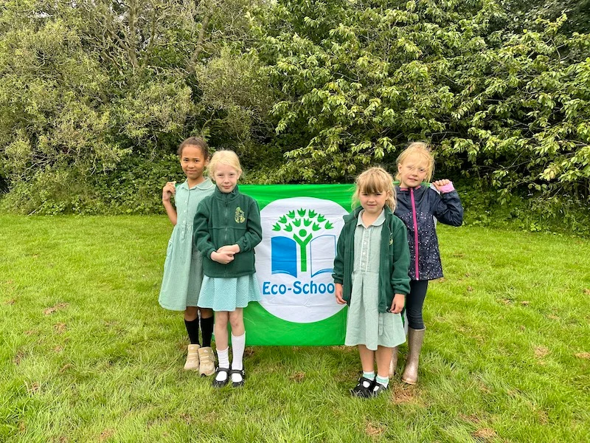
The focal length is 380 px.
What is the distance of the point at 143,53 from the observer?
42.4ft

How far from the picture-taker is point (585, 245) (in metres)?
7.20

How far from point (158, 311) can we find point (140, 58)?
1159 centimetres

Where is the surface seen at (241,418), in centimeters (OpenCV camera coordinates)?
(-33, 122, 237)

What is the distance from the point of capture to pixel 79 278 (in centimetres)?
514

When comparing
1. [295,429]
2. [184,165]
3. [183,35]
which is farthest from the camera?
[183,35]

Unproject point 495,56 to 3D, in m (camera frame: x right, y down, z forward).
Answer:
(4.49, -3.68, 8.51)

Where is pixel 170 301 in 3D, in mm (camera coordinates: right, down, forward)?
(-886, 570, 2713)

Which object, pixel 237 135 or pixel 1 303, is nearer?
pixel 1 303

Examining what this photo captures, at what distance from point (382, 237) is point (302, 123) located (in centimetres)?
957

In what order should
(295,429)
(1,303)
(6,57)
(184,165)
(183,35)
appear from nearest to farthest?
(295,429) → (184,165) → (1,303) → (6,57) → (183,35)

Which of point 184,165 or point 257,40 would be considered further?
point 257,40

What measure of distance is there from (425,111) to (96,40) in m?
10.6

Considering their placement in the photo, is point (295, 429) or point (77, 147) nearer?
point (295, 429)

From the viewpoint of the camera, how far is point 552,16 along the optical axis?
973 cm

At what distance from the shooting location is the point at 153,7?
40.3ft

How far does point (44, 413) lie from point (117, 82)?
12.1 meters

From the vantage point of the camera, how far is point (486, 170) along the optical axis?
411 inches

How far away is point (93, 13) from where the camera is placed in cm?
1194

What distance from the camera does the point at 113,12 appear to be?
12477mm

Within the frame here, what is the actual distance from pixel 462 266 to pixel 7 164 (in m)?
12.5

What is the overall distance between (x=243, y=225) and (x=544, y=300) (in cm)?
364

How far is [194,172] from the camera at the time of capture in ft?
9.19
